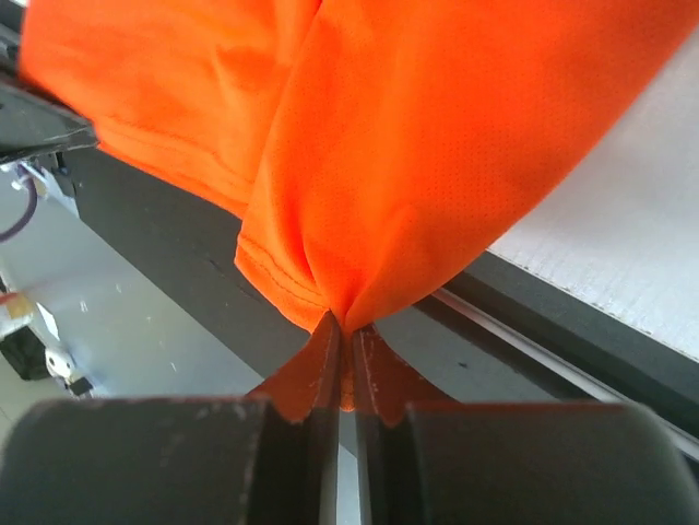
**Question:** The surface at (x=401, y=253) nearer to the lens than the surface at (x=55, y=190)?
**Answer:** yes

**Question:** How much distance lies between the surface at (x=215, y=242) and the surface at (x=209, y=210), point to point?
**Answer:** roughly 2.1 cm

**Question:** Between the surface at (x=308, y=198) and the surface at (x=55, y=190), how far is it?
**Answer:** roughly 37.0 cm

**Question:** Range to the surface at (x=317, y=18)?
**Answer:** roughly 13.9 cm

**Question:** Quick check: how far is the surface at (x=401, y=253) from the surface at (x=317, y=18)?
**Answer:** roughly 8.3 cm

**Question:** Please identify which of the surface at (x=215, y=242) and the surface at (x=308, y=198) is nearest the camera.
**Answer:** the surface at (x=308, y=198)

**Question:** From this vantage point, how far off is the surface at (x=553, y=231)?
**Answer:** roughly 15.0 cm

